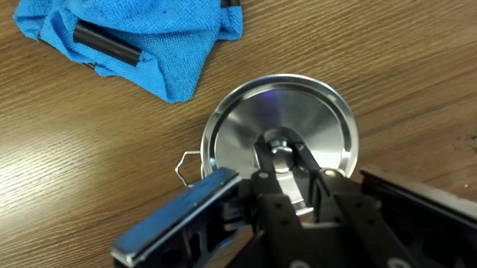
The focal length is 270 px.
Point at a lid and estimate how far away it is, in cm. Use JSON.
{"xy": [282, 101], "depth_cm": 17.9}
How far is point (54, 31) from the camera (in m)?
0.202
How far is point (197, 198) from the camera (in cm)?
10.6
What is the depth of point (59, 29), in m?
0.206
